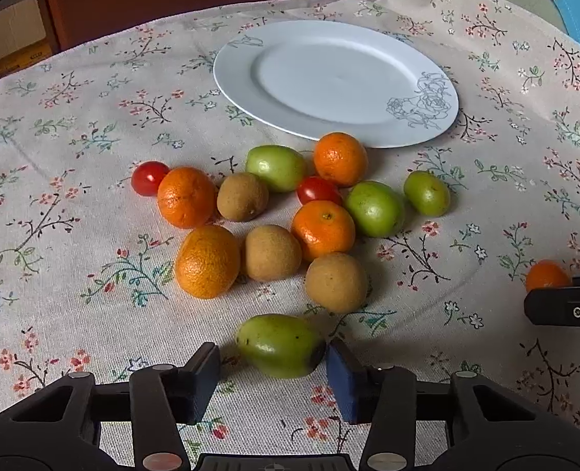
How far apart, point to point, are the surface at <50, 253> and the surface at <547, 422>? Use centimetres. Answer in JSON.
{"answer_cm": 23.5}
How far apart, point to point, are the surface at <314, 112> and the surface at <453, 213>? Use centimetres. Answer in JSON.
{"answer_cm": 12.1}
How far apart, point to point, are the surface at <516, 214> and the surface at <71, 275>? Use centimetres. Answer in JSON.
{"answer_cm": 27.9}
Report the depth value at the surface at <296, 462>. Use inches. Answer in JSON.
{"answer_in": 2.3}
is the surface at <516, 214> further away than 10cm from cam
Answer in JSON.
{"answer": true}
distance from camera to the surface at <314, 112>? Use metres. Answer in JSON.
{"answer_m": 0.269}
